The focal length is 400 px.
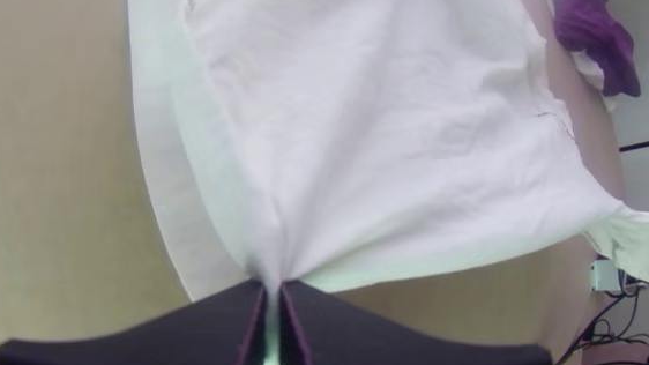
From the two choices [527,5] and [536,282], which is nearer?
[536,282]

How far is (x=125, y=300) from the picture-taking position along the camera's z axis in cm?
23.1

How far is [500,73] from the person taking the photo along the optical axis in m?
0.418

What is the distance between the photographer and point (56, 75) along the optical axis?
0.735ft

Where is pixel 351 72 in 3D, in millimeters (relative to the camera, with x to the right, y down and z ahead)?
(23, -87, 309)

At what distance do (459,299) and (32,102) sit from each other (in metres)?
0.416

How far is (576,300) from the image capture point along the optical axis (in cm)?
53.7

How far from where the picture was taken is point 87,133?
23.2cm

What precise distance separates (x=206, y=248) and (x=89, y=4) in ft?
0.675

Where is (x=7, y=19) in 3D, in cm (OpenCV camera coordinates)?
(-22.8, -12.4, 20.6)

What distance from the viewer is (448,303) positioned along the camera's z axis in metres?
0.375

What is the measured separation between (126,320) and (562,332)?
0.591m

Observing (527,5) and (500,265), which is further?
(527,5)

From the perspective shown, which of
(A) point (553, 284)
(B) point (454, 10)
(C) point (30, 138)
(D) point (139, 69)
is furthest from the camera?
(A) point (553, 284)

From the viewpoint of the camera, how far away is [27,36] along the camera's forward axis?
21.4 centimetres

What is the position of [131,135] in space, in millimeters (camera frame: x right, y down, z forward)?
(-131, -32, 248)

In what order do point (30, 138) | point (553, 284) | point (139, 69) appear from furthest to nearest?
point (553, 284) → point (139, 69) → point (30, 138)

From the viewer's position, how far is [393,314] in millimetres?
338

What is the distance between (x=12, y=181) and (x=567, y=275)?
0.680 m

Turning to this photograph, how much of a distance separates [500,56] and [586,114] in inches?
14.47

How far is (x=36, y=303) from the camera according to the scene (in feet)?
0.654

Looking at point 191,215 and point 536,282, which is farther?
point 536,282

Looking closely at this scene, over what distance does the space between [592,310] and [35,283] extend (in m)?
0.792
